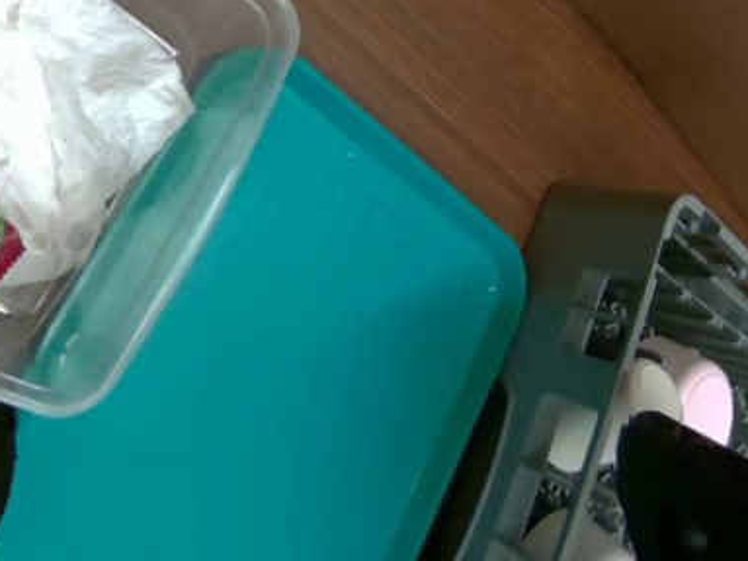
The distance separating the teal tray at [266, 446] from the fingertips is 31.7 cm.
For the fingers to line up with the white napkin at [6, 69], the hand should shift 13.3 cm to the left.
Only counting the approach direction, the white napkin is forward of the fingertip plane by 19.6 cm.
